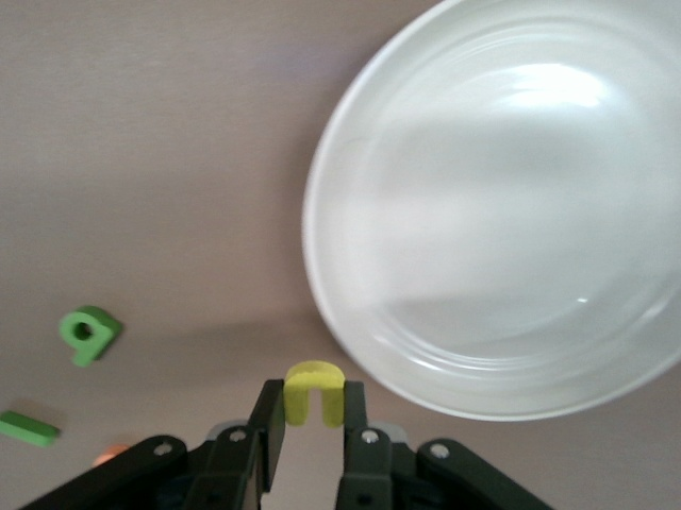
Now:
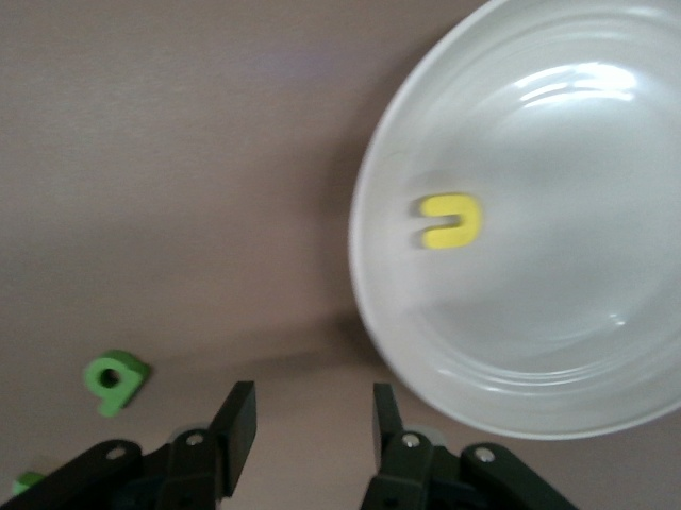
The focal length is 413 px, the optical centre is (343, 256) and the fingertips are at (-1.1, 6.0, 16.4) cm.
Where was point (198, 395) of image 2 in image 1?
[167, 356]
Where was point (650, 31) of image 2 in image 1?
[610, 37]
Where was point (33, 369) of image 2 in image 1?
[12, 317]
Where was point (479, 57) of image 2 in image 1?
[440, 53]
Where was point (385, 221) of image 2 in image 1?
[344, 211]
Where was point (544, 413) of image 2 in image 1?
[489, 395]
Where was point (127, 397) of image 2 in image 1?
[99, 350]
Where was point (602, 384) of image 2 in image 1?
[549, 371]
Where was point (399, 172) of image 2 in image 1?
[359, 162]
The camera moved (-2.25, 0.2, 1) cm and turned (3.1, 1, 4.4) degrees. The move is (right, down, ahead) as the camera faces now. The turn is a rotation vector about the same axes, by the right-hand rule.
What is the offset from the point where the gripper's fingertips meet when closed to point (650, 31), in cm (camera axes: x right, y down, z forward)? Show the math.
Same point in image 1: (610, 37)
Lens distortion: small
Without the rotation = (610, 37) rotated by (-3.1, -1, -4.4) degrees = (577, 48)
Parallax in x = 577 - 650 = -73 px
Pixels from centre = 577 - 343 = 234 px
Depth = (focal length * move right - pixels from centre * move ahead) / parallax = (413 * (-2.25) - 234 * 1) / (-73) = (-929.25 - 234) / (-73) = -1163.25 / (-73) = 15.9 cm
Right of the camera: about 12.0 cm
Down from the camera: about -8.8 cm
From the fingertips = (right, down, depth) - fingertips = (12.0, -8.8, 15.9) - (-1.1, 6.0, 16.4) = (13.1, -14.8, -0.5) cm
Is that point where the fingertips would close? no
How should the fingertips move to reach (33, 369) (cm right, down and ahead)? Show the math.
Same point in image 1: (12, 317)
Lens distortion: small
Without the rotation = (12, 317) rotated by (-3.1, -1, -4.4) degrees = (3, 367)
Parallax in x = 3 - 33 = -30 px
Pixels from centre = 3 - 343 = -340 px
Depth = (focal length * move right - pixels from centre * move ahead) / parallax = (413 * (-2.25) - (-340) * 1) / (-30) = (-929.25 - (-340)) / (-30) = -589.25 / (-30) = 19.6 cm
Right of the camera: about -14.9 cm
Down from the camera: about 5.4 cm
From the fingertips = (right, down, depth) - fingertips = (-14.9, 5.4, 19.6) - (-1.1, 6.0, 16.4) = (-13.8, -0.6, 3.2) cm
Is that point where the fingertips would close? no
